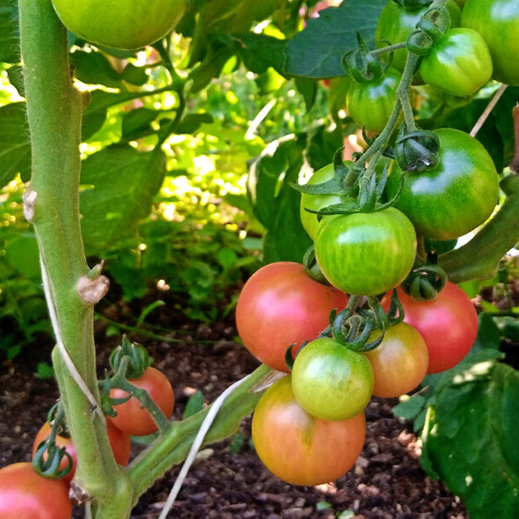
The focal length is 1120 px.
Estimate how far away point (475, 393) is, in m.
0.917
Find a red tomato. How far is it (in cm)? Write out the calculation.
Position in the image: (283, 311)
Edge pixels: (244, 343), (317, 283)
Size in pixels = sqrt((317 - 244)^2 + (343 - 283)^2) = 94 px
Physical size: about 4.2 cm
Distance from the camera = focal length * physical size / size in pixels = 1120 * 4.2 / 94 = 50.0 cm
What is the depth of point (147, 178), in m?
0.892
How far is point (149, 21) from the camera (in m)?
0.396
